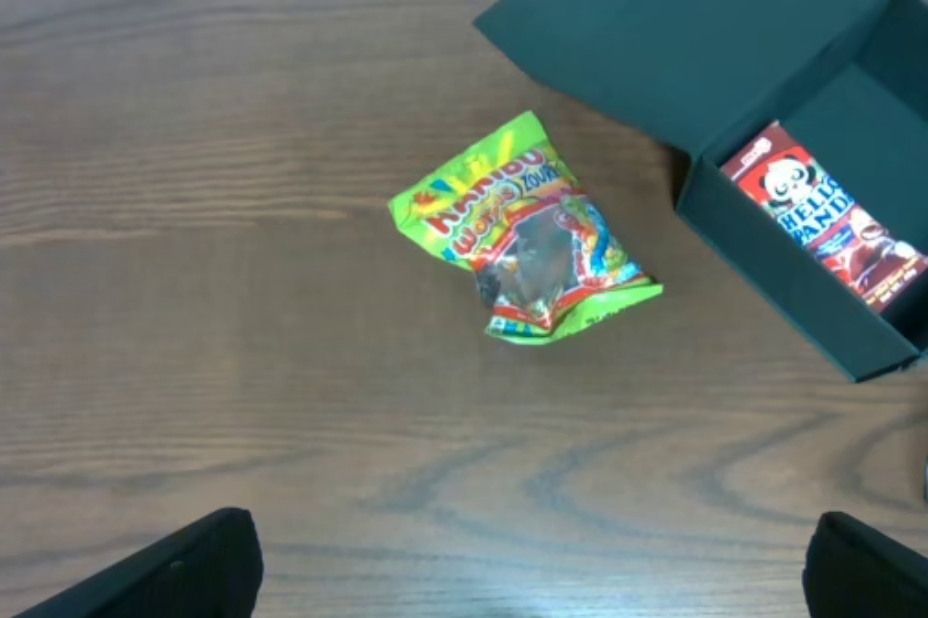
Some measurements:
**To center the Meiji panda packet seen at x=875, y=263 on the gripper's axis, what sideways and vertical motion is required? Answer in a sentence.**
Move 0.226 m right and 0.058 m down.

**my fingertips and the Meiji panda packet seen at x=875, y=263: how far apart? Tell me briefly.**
approx 0.375 m

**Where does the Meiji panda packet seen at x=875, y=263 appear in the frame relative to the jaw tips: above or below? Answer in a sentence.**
The Meiji panda packet seen at x=875, y=263 appears above the jaw tips in the frame.

